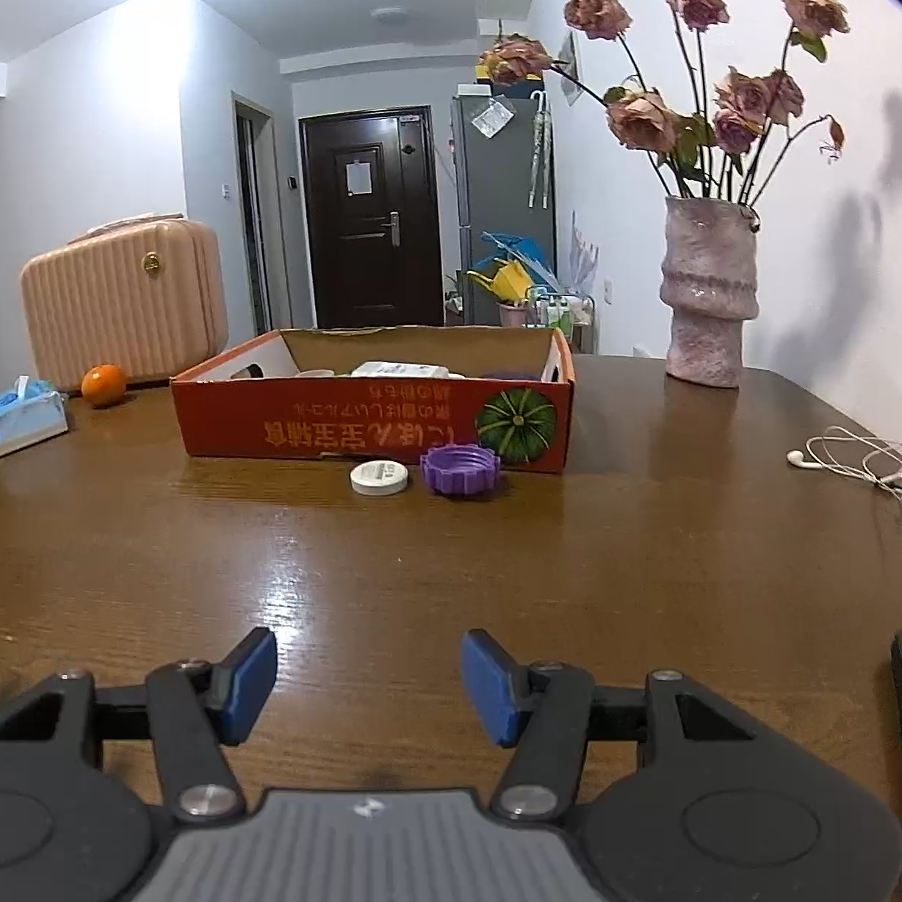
- Switching this landscape shot to portrait by rotating it 90 degrees to the right, is the textured pale vase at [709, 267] above or below the purple ridged cap at [452, 469]?
= below
- Cutting a taut straight cable from the camera to each object, which object, the orange ball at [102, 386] or the purple ridged cap at [452, 469], gets the longer cable?
= the orange ball
- Cropping in from just one edge, from which edge, bottom or top, would the purple ridged cap at [452, 469] survive longer than the textured pale vase?
= top
- Does the orange ball fail to be nearer the camera than the purple ridged cap at [452, 469]?
= yes
- If the left half of the photo were blacked out, could you still see the orange ball?
= no
- Would it be wrong to say the orange ball is in the left half of the picture?
= no
